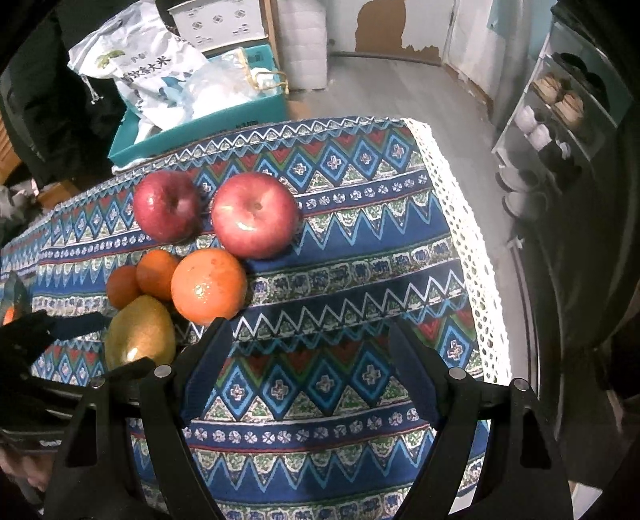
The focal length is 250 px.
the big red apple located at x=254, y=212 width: 6.7 centimetres.
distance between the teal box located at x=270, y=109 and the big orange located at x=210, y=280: 31.7 centimetres.
